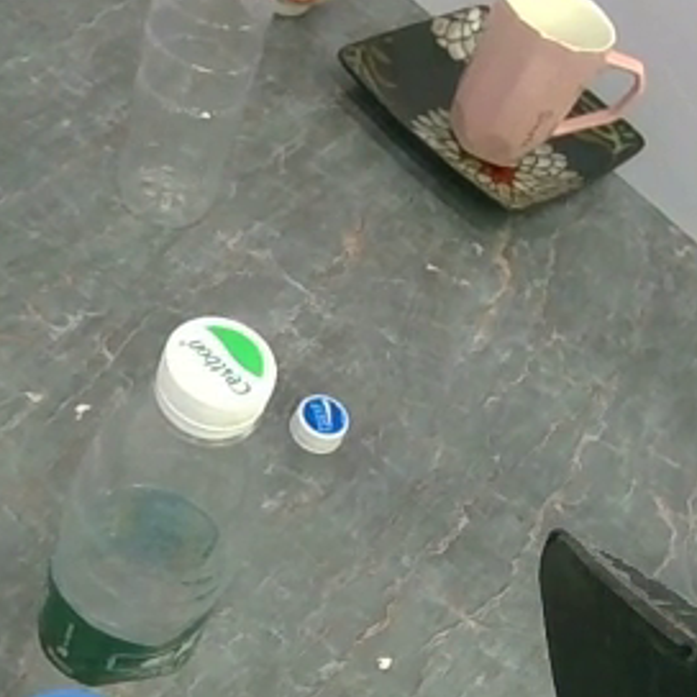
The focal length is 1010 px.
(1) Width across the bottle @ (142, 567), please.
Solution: 2.2 inches
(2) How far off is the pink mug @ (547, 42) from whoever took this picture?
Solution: 25.3 inches
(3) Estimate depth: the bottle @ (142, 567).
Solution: 12.7 inches
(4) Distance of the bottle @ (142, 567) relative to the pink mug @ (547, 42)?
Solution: 19.2 inches
